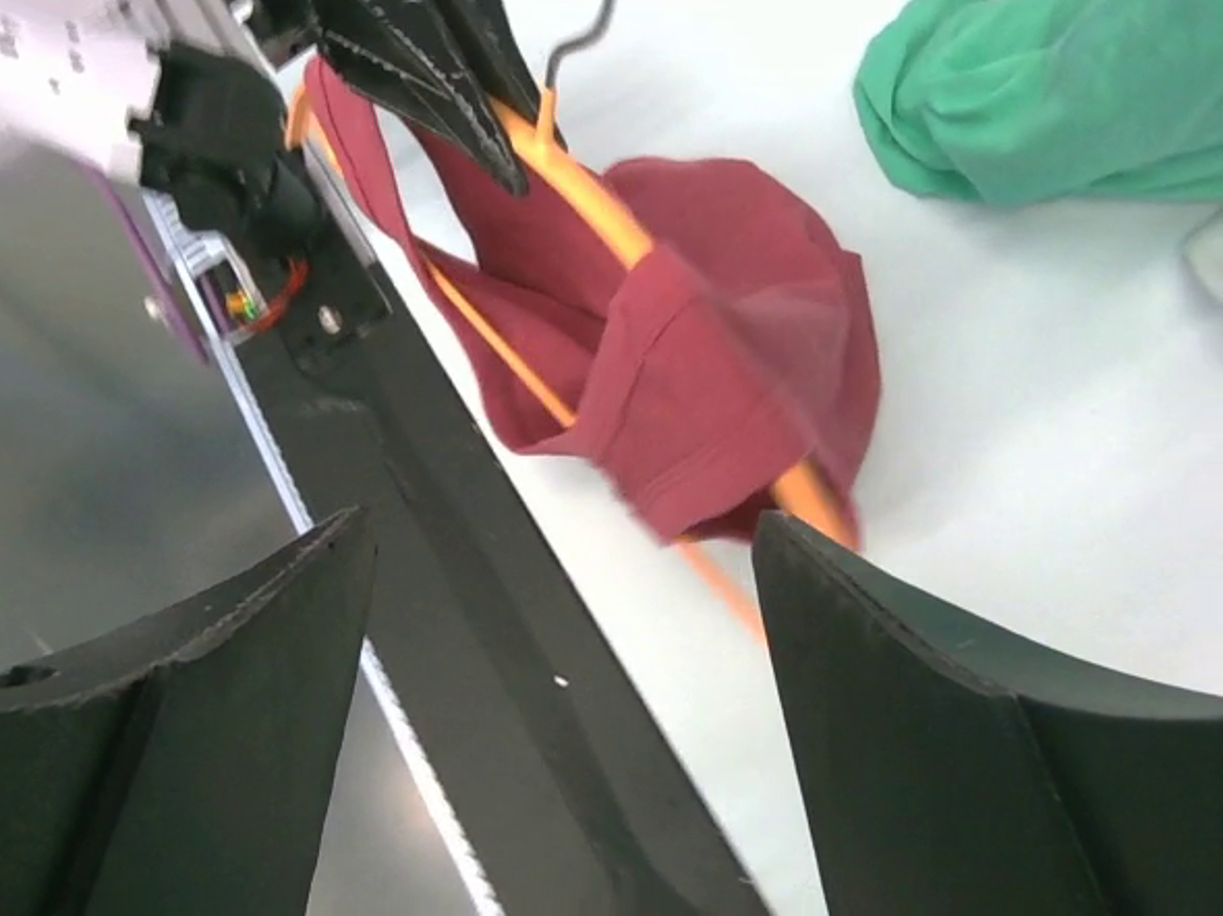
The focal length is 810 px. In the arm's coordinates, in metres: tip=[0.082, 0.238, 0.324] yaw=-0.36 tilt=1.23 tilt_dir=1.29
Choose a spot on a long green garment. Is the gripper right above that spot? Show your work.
Long green garment: pixel (1045, 92)
Spot straight below the gripper: (700, 642)
Gap right in the image ≈ 0.174 m
Gap up in the image ≈ 0.218 m
Image right, in the arm's axes = (cos(yaw), sin(yaw)) = (cos(-0.36), sin(-0.36)) = (0.936, -0.352)
Image up, in the arm's axes = (-sin(yaw), cos(yaw)) = (0.352, 0.936)
Move = gap right * image right + gap up * image up = 0.174 * (0.936, -0.352) + 0.218 * (0.352, 0.936) = (0.240, 0.143) m
Target = tip + move = (0.082, 0.238) + (0.240, 0.143) = (0.322, 0.381) m
Distance to move = sqrt(0.240^2 + 0.143^2) = 0.279 m
Lined up (within 0.02 m)? 0.279 >= 0.02, so no
